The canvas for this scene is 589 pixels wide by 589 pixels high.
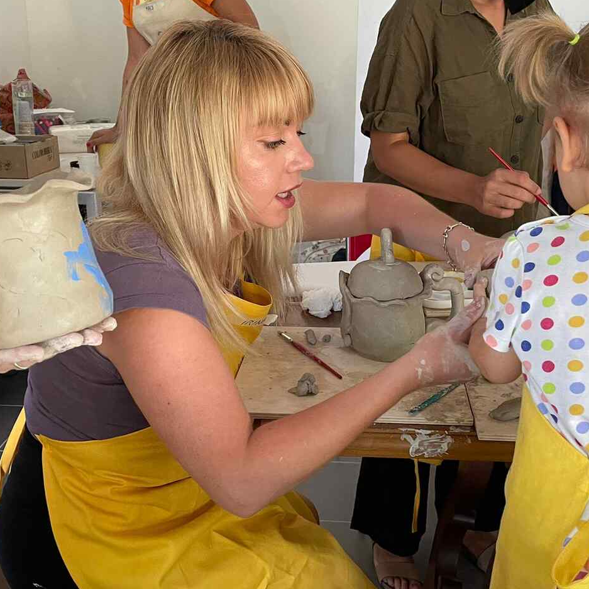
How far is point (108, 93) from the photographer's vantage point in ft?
17.3

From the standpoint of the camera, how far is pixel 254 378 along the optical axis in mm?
1593

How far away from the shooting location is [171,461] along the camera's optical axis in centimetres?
147

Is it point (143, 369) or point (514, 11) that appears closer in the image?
point (143, 369)

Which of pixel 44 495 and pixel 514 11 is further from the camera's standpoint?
pixel 514 11

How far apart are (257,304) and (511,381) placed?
500 millimetres

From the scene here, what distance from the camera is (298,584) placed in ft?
4.57

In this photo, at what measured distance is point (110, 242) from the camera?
1374 mm

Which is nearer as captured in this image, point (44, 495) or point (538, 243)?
point (538, 243)

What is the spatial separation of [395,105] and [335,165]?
2.87 meters

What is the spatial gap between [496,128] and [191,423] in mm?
1586

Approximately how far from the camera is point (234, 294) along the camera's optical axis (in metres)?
1.63

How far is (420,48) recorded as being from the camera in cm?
238

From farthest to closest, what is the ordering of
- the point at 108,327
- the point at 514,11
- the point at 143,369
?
the point at 514,11 > the point at 143,369 > the point at 108,327

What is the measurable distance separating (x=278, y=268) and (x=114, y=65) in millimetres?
3861

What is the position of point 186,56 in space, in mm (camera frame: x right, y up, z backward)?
(-178, 392, -1384)

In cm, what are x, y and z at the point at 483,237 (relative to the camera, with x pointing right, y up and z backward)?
(42, 13, -186)

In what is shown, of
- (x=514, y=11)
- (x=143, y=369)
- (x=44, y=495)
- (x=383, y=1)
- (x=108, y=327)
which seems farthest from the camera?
(x=383, y=1)

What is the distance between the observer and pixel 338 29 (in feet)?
16.5

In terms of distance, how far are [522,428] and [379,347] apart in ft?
1.58

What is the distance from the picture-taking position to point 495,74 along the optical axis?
2432 mm

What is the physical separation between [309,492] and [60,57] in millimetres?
3558

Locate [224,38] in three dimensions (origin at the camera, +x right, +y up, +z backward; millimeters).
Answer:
(-120, 435, -1426)
